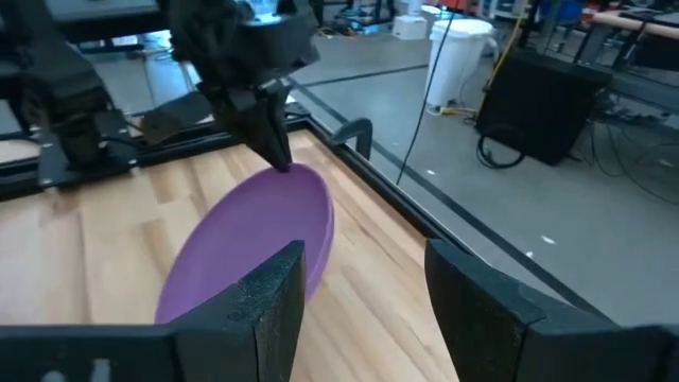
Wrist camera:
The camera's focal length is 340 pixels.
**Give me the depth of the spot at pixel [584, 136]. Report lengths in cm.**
Approx. 247.9 cm

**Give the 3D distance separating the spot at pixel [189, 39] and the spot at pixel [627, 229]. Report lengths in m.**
Approx. 2.311 m

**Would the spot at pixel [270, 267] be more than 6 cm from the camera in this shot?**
Yes

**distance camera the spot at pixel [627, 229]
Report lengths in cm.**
Approx. 182.7 cm

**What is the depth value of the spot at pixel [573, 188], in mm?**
Approx. 2106 mm

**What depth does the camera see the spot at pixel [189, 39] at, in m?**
Approx. 0.266 m

